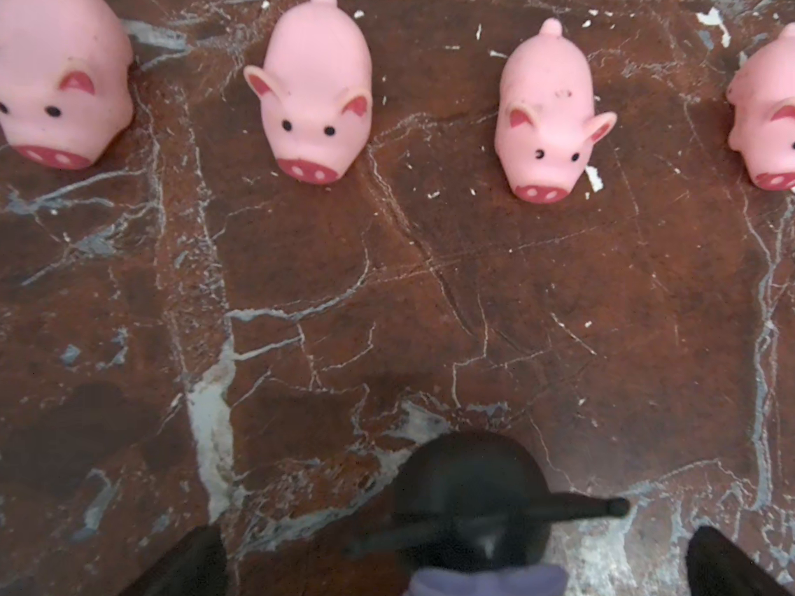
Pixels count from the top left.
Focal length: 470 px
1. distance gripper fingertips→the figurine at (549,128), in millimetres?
107
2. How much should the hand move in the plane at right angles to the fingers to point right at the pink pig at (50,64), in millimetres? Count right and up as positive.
[-102, +81]
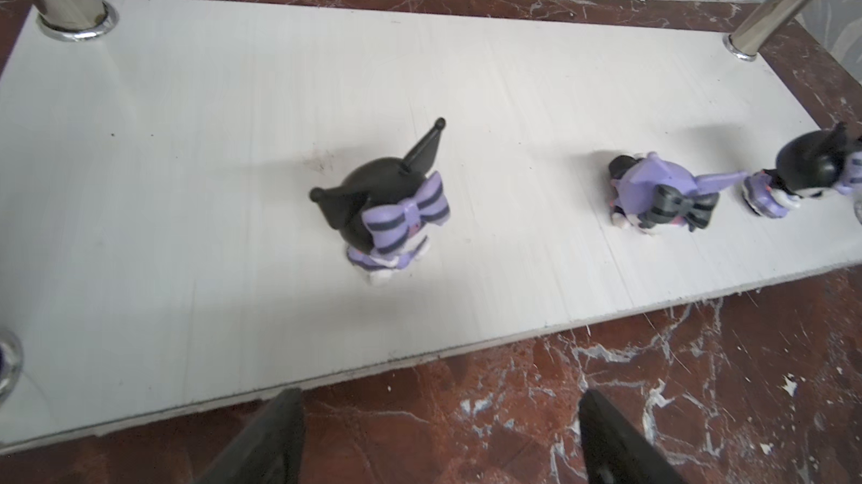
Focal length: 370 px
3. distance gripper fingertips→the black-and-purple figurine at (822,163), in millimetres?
220
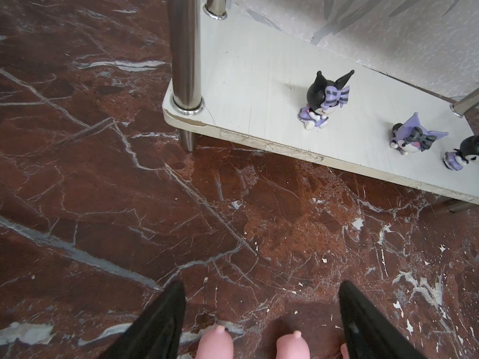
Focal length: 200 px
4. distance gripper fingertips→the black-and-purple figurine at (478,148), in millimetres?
328
